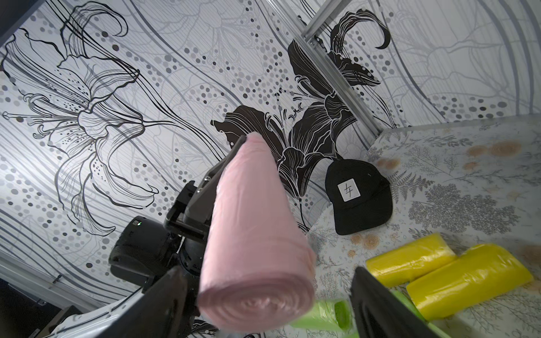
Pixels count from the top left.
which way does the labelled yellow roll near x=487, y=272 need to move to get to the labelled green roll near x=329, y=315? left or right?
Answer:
left
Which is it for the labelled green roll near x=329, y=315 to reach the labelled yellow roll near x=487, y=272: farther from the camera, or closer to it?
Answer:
closer
